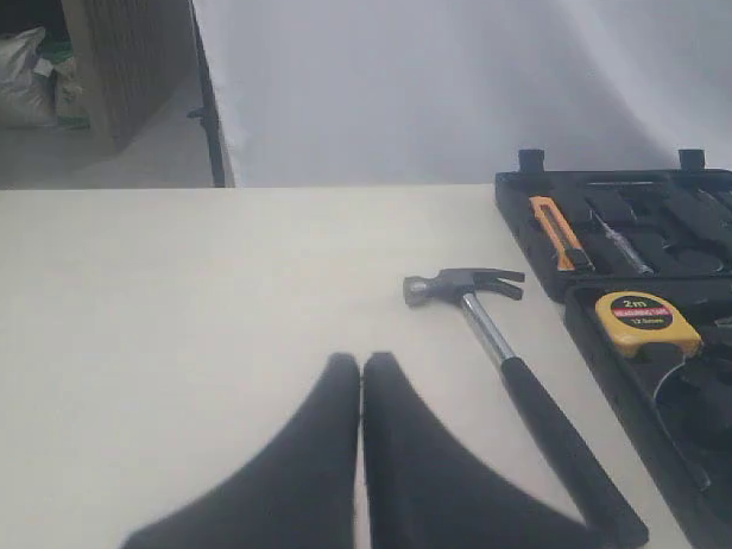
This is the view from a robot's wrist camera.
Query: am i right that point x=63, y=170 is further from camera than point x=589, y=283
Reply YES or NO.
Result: YES
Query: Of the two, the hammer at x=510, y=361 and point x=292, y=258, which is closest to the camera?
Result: the hammer at x=510, y=361
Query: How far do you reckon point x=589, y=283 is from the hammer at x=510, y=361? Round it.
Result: about 10 centimeters
